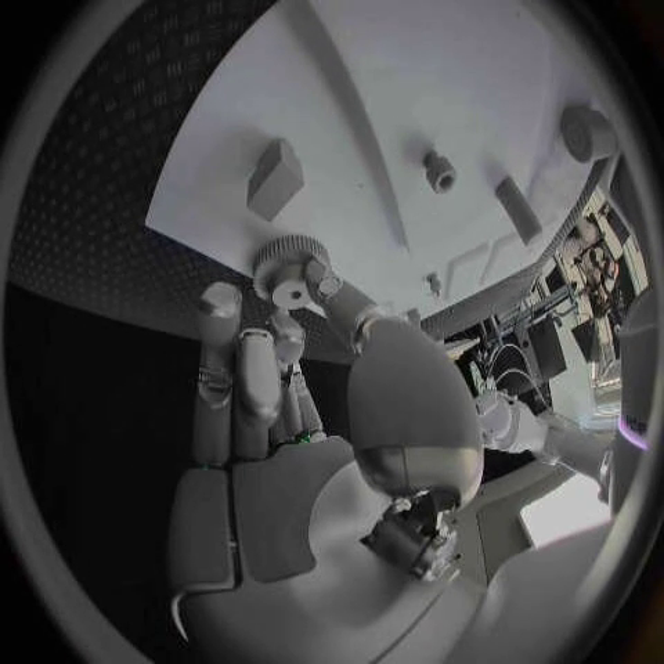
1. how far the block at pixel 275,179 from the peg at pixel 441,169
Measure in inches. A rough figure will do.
3 in
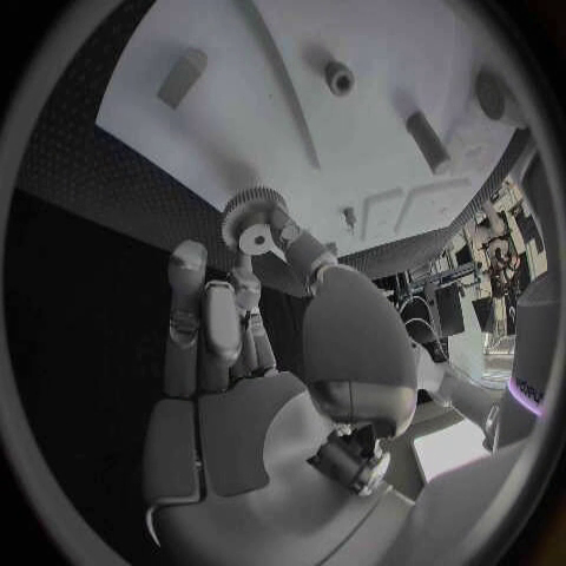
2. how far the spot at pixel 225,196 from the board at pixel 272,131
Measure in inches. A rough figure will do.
3 in
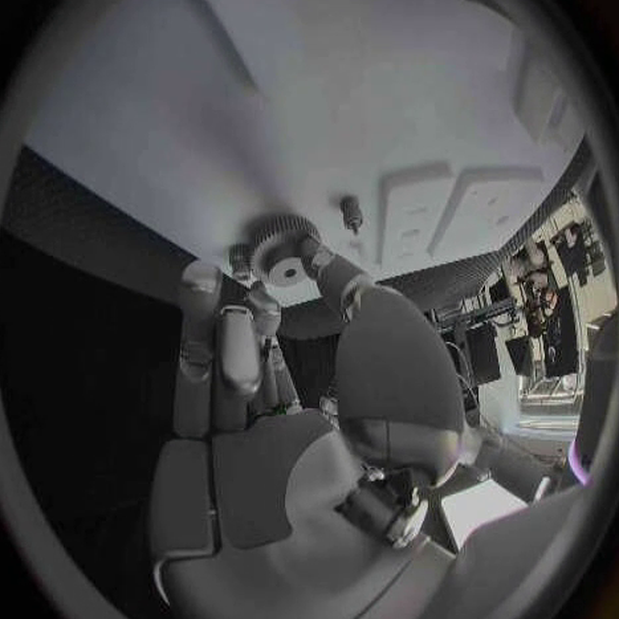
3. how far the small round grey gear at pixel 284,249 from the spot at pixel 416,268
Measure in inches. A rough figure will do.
8 in
